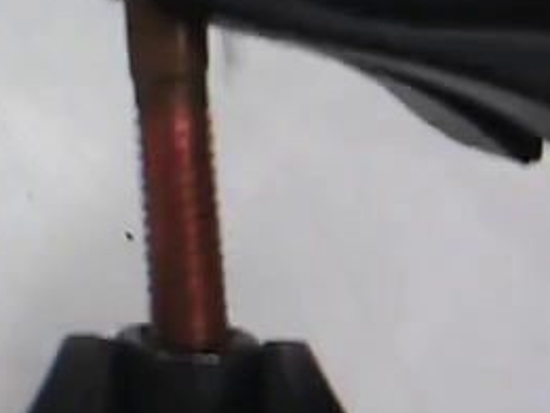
Q: Is the spot at pixel (173, 129) less than 20 centimeters from the camera? Answer in JSON.
A: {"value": true}
Q: For the log: distance between the spot at pixel (529, 312) and the spot at pixel (397, 281) (cm)? Roughly is fine. Answer in JSON.
A: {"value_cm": 8}
Q: the depth at the spot at pixel (93, 68) (cm)? Roughly is fine. Answer in JSON.
A: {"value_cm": 45}
Q: Give the depth of the spot at pixel (529, 312) relative to the camera. I need it in cm. Roughly is fine. Answer in JSON.
A: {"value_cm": 51}
Q: I'd like the distance from the camera to the spot at pixel (226, 215). I need it in cm. Roughly is fine. Answer in JSON.
A: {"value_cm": 45}
Q: How far back from the lens is the spot at pixel (397, 281) (cm)? Roughly is fine. Answer in JSON.
A: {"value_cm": 48}
Q: Could you estimate how far the spot at pixel (317, 190) is from the camera (cm)? Roughly is fine. Answer in JSON.
A: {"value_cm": 48}
